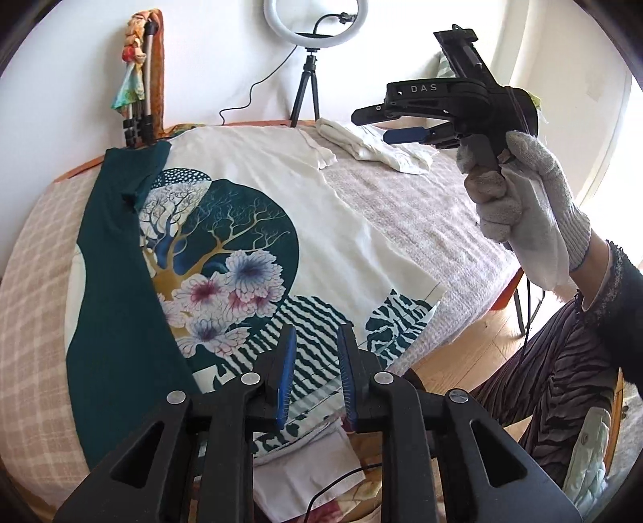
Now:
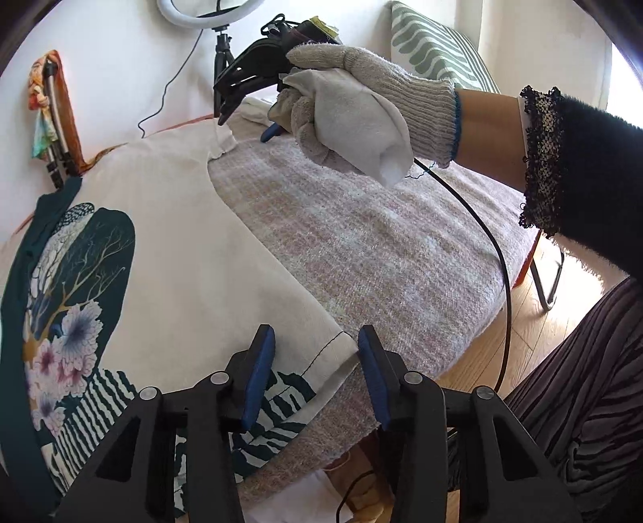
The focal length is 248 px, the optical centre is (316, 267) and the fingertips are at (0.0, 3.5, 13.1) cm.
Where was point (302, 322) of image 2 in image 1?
[421, 278]
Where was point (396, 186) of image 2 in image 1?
[443, 218]
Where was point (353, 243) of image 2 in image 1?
[427, 247]
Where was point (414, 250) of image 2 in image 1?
[456, 257]
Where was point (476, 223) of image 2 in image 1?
[485, 249]
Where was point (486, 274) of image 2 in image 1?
[490, 276]
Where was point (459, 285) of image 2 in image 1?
[477, 278]
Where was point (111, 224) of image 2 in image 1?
[248, 196]
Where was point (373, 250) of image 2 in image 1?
[437, 252]
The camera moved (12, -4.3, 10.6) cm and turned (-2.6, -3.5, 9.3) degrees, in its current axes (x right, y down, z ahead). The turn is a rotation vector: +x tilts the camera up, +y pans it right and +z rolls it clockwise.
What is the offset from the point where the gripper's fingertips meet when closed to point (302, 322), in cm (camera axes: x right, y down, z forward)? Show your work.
Match in image 1: (421, 278)
Lens distortion: small
Corrected for the turn = (421, 278) rotated by (2.6, 3.5, -9.3) degrees = (439, 248)
Shift in x = 439 - 302 = 137 px
Pixels from centre = 439 - 316 = 123 px
Depth = (focal length * move right - pixels from centre * move ahead) / shift = (248 * 12 - 123 * 10.6) / 137 = (2976 - 1303.8) / 137 = 1672.2 / 137 = 12.2 cm
Right of the camera = (x - centre x) * depth / focal length = (302 - 316) * 12.2 / 248 = -0.7 cm
Down from the camera = (y - centre y) * depth / focal length = (322 - 267) * 12.2 / 248 = 2.7 cm
From the fingertips = (right, down, depth) - fingertips = (-0.7, 2.7, 12.2) - (0.0, 3.5, 13.1) = (-0.7, -0.8, -0.9) cm
Is that point where the fingertips would close? yes
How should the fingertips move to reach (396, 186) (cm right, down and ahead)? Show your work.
Match in image 1: (443, 218)
Lens distortion: too large to triangulate
Depth by eye ≈ 21.2 cm
Right of the camera ≈ 7.4 cm
Down from the camera ≈ -7.4 cm
From the fingertips = (right, down, depth) - fingertips = (7.4, -7.4, 21.2) - (0.0, 3.5, 13.1) = (7.4, -10.9, 8.1) cm
Is that point where the fingertips would close? no
